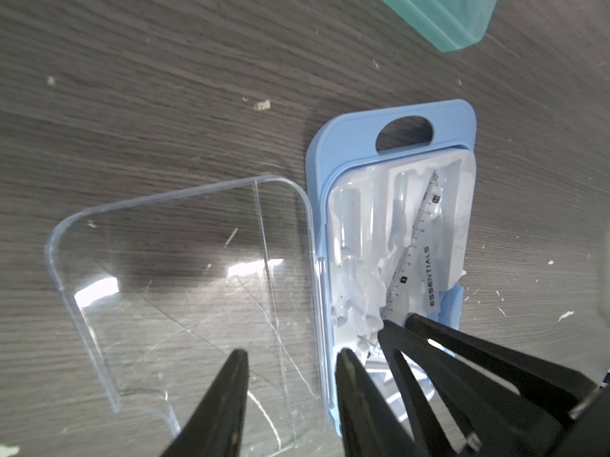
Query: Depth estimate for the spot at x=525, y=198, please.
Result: 224 mm
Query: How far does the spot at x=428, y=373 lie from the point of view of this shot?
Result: 122 mm
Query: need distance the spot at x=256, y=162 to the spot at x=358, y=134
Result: 46 mm
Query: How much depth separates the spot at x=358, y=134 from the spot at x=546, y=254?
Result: 158 mm
